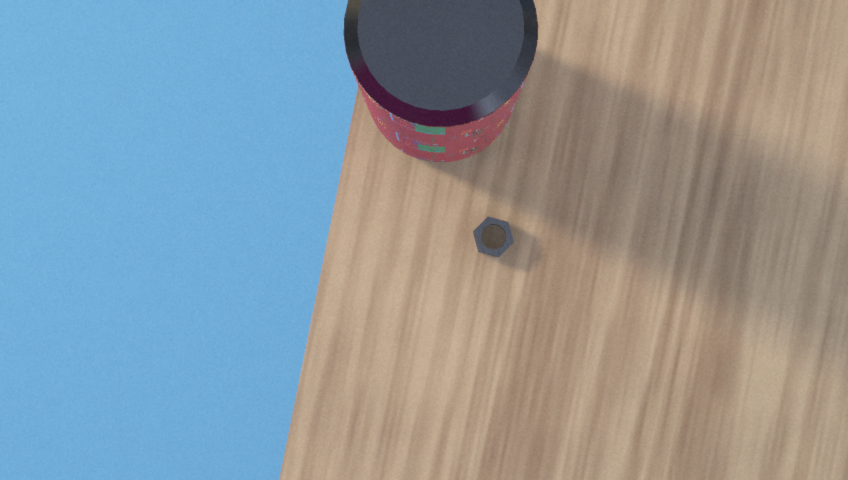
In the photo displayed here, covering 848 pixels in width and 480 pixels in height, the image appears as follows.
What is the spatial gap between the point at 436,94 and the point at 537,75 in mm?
141

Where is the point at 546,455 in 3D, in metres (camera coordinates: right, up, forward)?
(0.043, -0.076, 0.551)

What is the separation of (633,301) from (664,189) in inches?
1.62

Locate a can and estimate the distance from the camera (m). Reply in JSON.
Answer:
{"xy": [440, 69], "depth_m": 0.421}

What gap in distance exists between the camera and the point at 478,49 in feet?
1.381

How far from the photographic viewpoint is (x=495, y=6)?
421mm

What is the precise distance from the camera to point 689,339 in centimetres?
55.2

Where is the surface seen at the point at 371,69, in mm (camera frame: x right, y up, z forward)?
(-14, 46, 421)

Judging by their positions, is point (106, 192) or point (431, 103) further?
point (106, 192)

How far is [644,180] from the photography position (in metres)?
0.553

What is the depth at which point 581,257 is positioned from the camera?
55.3 cm

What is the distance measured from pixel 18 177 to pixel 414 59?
910 mm

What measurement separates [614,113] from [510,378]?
101mm

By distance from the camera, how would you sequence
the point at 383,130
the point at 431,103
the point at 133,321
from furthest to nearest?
the point at 133,321 → the point at 383,130 → the point at 431,103

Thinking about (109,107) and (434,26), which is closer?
(434,26)

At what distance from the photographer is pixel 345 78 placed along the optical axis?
1269 millimetres

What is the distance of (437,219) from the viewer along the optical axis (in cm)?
55.4

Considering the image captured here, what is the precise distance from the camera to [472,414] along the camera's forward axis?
552mm
